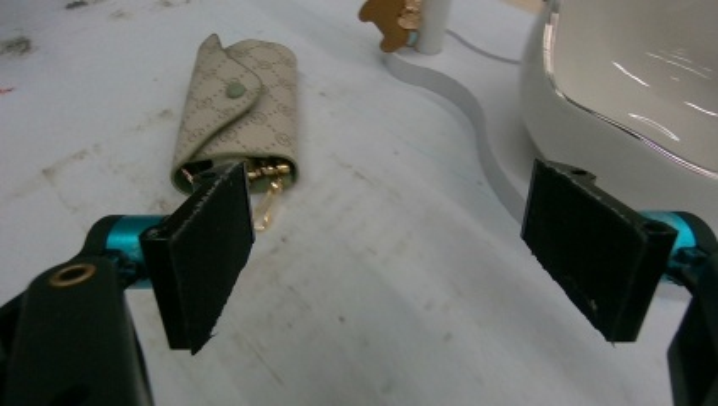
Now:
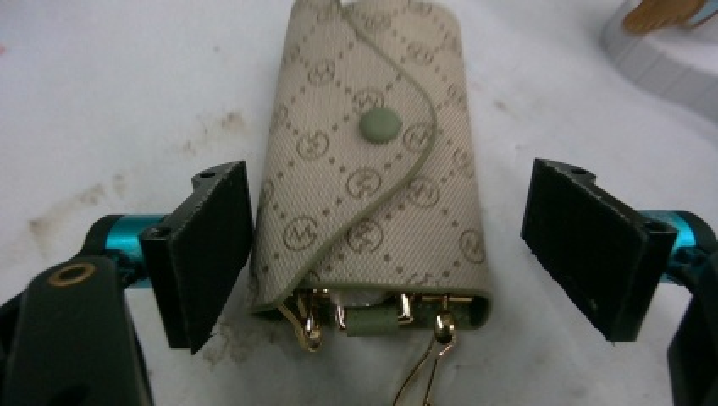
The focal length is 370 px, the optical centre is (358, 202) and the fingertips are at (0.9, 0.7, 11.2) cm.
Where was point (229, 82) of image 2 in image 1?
[163, 95]
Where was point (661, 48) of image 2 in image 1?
[401, 58]
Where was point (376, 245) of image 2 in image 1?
[233, 138]
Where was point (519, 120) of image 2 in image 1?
[331, 100]
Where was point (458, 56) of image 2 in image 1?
[288, 67]
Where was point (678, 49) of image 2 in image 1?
[409, 58]
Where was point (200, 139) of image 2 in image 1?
[146, 123]
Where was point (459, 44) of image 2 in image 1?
[293, 63]
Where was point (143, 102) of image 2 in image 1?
[109, 108]
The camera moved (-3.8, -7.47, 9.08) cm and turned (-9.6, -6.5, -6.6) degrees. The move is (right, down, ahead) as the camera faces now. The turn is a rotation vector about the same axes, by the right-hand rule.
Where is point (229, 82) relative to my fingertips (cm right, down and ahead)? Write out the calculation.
In image 1: (163, 95)
Lens distortion: small
Without the rotation = (163, 95) rotated by (9.6, 6.5, 6.6) degrees = (220, 11)
Shift in y = 11 - 82 = -71 px
Pixels from centre = 11 - 202 = -191 px
Depth = (focal length × move down - pixels from centre × move ahead) / shift = (370 × (-7.47) - (-191) × 9.08) / (-71) = (-2763.9 - (-1734.28)) / (-71) = -1029.62 / (-71) = 14.5 cm
Right of the camera = (x - centre x) × depth / focal length = (229 - 358) × 14.5 / 370 = -5.1 cm
Down from the camera = (y - centre y) × depth / focal length = (82 - 202) × 14.5 / 370 = -4.7 cm
Offset = (right, down, depth) - fingertips = (-5.1, -4.7, 14.5) - (0.9, 0.7, 11.2) = (-6.0, -5.4, 3.3) cm
Between the fingers? no
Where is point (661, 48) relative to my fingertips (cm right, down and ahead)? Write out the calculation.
In image 1: (401, 58)
Lens distortion: small
Without the rotation = (401, 58) rotated by (9.6, 6.5, 6.6) degrees = (472, -14)
Shift in x = 472 - 661 = -189 px
Pixels from centre = 472 - 358 = 114 px
Depth = (focal length × move right - pixels from centre × move ahead) / shift = (370 × (-3.8) - 114 × 9.08) / (-189) = (-1406 - 1035.12) / (-189) = -2441.12 / (-189) = 12.9 cm
Right of the camera ≈ 10.7 cm
Down from the camera ≈ -5.5 cm
Offset = (right, down, depth) - fingertips = (10.7, -5.5, 12.9) - (0.9, 0.7, 11.2) = (9.8, -6.2, 1.7) cm
Between the fingers? no
